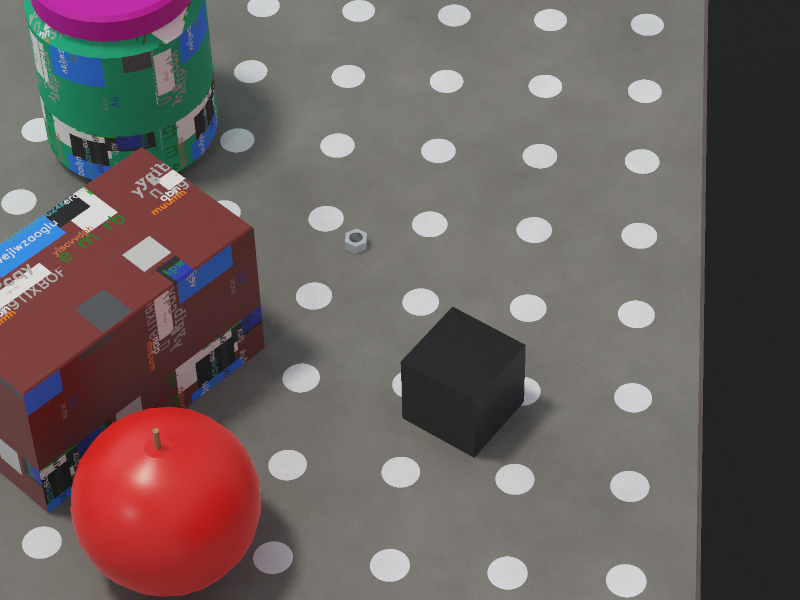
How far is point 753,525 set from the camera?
6.863 feet

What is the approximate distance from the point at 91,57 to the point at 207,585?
0.822ft

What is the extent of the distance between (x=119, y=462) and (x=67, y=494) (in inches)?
3.10

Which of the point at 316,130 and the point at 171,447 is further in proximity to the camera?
the point at 316,130

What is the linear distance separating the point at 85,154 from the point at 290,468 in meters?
0.194

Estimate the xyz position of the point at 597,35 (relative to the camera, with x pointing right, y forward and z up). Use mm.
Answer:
(97, 1193, 130)

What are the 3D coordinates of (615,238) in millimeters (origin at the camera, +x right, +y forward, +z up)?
(98, 1102, 28)

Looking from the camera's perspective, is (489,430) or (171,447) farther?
(489,430)

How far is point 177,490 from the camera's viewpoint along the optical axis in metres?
0.929

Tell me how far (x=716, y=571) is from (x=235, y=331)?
1.100 m

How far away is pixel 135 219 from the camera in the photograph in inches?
39.67

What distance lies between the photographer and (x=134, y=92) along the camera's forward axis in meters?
1.081

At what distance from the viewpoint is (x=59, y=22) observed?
1.060 metres

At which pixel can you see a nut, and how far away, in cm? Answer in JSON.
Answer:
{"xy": [356, 236], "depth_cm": 110.2}

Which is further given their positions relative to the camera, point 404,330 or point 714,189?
point 714,189

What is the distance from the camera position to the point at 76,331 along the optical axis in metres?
0.967

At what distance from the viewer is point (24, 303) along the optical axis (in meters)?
0.978

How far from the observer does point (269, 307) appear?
1078 mm
